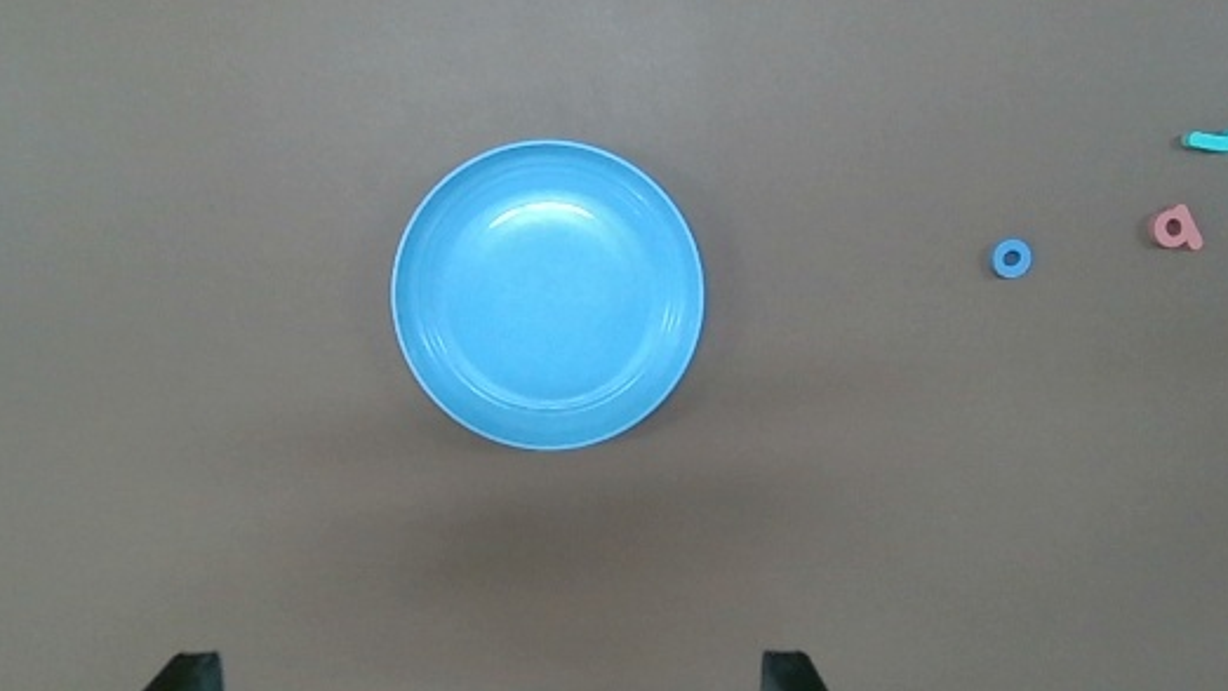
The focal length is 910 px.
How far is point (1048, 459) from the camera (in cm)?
60.8
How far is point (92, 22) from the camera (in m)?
0.578
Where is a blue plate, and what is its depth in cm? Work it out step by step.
Position in the image: (549, 271)
Endpoints: (391, 294), (702, 294)
Size in pixels = 702 - 391 = 311 px
True size: about 19.6 cm
Distance from the camera = focal length * true size / size in pixels = 910 * 19.6 / 311 = 57.4 cm
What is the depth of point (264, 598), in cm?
62.9
